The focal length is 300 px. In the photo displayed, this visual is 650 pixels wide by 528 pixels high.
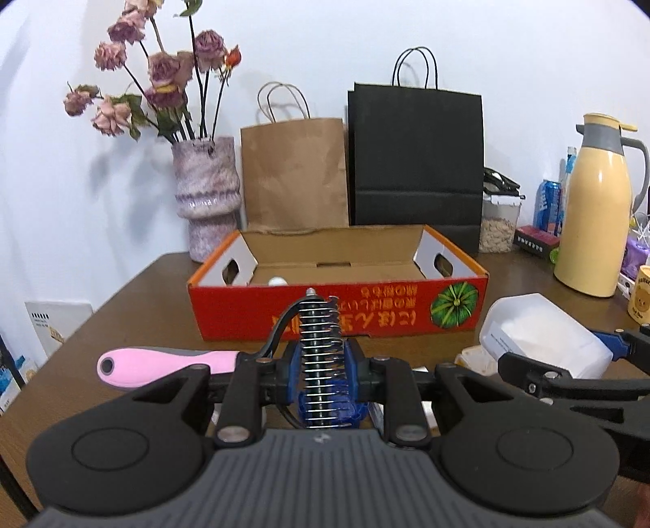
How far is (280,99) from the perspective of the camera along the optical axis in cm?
54.9

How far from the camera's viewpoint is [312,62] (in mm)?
519

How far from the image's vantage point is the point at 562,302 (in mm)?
362

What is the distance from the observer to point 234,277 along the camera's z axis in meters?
0.417

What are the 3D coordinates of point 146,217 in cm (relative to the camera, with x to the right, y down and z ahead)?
(-42.7, -13.0, 63.6)

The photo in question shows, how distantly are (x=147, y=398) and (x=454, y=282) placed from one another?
29.3 cm

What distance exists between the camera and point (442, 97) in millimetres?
456

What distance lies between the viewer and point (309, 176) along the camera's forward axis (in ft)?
1.793

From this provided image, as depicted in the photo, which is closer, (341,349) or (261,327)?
(341,349)

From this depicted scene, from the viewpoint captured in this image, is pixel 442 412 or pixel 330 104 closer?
pixel 442 412

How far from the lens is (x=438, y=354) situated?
28.9 cm

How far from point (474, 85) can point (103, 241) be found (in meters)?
0.999

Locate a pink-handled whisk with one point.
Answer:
(170, 364)

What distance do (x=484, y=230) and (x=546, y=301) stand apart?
42.4cm

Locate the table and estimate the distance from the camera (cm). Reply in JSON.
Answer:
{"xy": [134, 293], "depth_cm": 44.5}

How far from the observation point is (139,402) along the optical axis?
0.063 meters

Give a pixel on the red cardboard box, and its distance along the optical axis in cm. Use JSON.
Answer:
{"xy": [379, 312], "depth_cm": 30.8}

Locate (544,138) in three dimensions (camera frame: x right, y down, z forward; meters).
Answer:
(0.565, -0.339, 0.567)

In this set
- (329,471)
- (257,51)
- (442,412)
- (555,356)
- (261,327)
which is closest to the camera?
(329,471)

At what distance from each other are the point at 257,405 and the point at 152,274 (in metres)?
0.542
